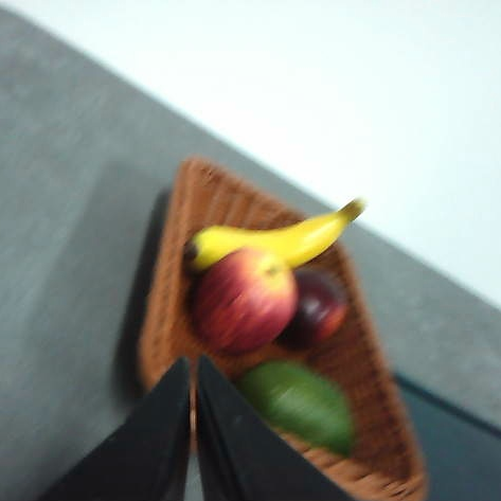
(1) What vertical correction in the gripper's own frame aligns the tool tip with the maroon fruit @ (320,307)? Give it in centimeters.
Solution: 10.3 centimeters down
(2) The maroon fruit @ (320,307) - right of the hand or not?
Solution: Yes
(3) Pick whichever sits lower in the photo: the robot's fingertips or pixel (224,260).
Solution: The robot's fingertips
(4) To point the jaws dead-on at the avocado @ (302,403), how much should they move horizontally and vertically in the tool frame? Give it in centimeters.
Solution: 6.4 centimeters right, then 11.2 centimeters down
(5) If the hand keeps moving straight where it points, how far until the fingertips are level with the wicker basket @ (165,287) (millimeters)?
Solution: Around 167 millimeters
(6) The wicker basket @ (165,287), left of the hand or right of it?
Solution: Left
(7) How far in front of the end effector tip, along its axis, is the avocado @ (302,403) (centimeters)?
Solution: Around 13.3 centimeters
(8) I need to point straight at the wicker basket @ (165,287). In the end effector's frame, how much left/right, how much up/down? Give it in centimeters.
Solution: 1.8 centimeters left, then 5.2 centimeters down
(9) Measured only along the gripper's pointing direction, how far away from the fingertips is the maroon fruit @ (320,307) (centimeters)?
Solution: Around 24.0 centimeters
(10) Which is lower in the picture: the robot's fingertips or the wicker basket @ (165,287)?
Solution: The robot's fingertips
